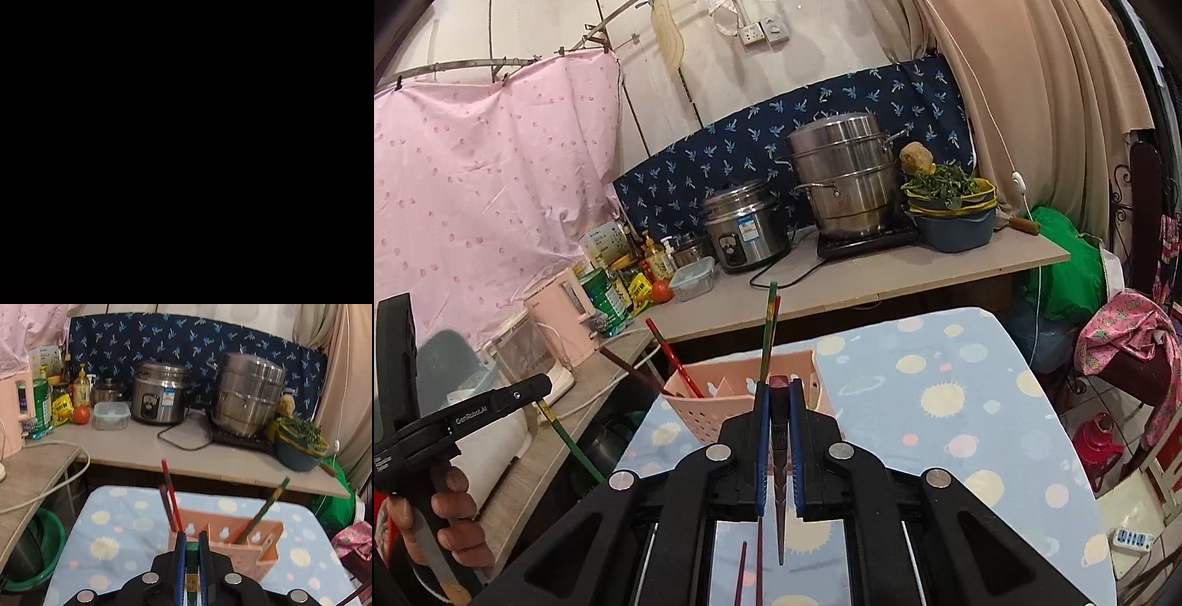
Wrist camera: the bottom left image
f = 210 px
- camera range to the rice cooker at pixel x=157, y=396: 820mm.
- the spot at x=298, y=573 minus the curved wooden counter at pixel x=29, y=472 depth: -73mm.
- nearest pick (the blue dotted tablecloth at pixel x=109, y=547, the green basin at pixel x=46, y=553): The blue dotted tablecloth.
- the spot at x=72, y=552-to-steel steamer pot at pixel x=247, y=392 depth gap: 393mm.
